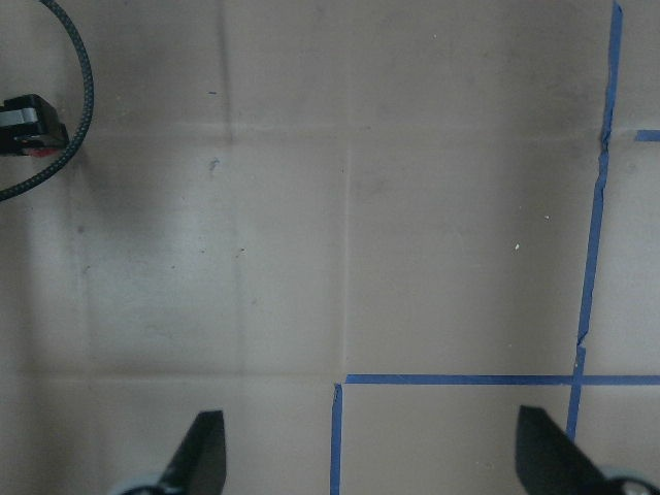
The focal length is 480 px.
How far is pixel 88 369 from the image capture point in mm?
467

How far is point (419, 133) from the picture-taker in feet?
1.410

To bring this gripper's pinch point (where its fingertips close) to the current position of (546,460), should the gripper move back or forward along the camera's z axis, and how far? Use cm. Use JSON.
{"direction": "back", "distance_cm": 3.6}

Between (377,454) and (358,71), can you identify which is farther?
(377,454)

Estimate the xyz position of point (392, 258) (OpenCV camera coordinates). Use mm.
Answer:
(57, 9, 452)

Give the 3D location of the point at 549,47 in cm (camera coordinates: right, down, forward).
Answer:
(19.0, -17.6, 41.7)

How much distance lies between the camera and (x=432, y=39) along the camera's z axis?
415 millimetres

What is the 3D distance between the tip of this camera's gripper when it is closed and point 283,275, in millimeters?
301

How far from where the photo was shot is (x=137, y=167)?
1.419ft

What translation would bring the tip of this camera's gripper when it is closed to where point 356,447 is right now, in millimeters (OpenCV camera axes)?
(13, 146, 331)

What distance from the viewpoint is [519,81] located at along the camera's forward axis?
16.62 inches

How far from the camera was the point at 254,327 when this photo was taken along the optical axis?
463mm

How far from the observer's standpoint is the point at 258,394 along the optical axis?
0.478 meters

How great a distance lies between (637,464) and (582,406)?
9.6 cm

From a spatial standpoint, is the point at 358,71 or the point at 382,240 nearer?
the point at 358,71

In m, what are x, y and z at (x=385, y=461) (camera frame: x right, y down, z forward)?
(0.056, 0.220, 0.496)

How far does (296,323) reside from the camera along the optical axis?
0.463 m

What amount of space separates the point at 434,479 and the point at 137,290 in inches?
14.09

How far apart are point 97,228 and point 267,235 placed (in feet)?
0.514

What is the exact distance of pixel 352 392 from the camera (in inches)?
18.84

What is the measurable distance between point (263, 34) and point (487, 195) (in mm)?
245

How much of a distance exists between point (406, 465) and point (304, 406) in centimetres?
12.5

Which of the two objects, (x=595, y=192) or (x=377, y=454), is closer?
(x=595, y=192)

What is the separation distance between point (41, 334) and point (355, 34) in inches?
15.92

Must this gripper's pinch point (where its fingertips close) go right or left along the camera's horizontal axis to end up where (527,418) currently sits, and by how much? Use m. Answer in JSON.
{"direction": "right", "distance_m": 0.044}
